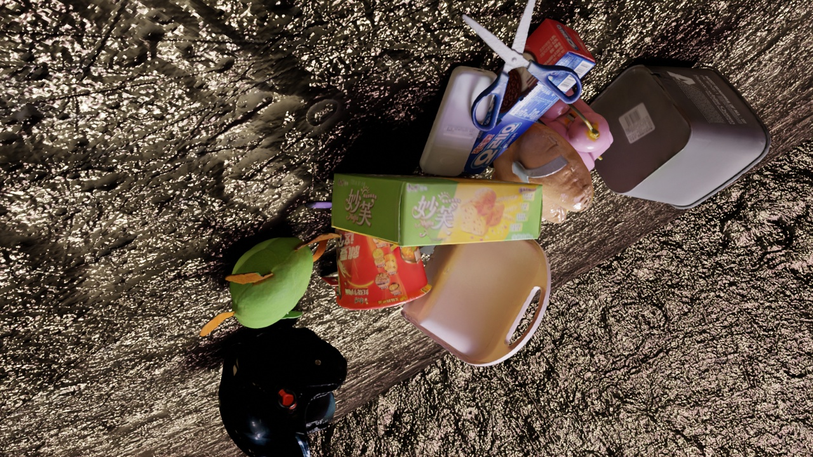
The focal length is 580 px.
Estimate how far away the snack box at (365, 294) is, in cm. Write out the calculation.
Edge pixels: (321, 280), (408, 299)
True span ≈ 14.8 cm
Apparent span = sqrt((408 - 321)^2 + (299 - 280)^2) = 89 px
Depth = focal length * true span / apparent span = 580 * 14.8 / 89 = 96.4 cm
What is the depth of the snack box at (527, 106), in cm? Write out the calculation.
Edge pixels: (575, 31), (468, 174)
True span ≈ 21.3 cm
Apparent span = sqrt((575 - 468)^2 + (174 - 31)^2) = 179 px
Depth = focal length * true span / apparent span = 580 * 21.3 / 179 = 69.0 cm
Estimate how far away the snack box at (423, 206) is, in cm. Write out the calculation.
Edge pixels: (331, 208), (540, 216)
True span ≈ 25.2 cm
Apparent span = sqrt((540 - 331)^2 + (216 - 208)^2) = 209 px
Depth = focal length * true span / apparent span = 580 * 25.2 / 209 = 69.9 cm
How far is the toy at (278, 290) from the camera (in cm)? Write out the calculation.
Edge pixels: (200, 336), (340, 236)
True span ≈ 23.3 cm
Apparent span = sqrt((340 - 200)^2 + (336 - 236)^2) = 172 px
Depth = focal length * true span / apparent span = 580 * 23.3 / 172 = 78.6 cm
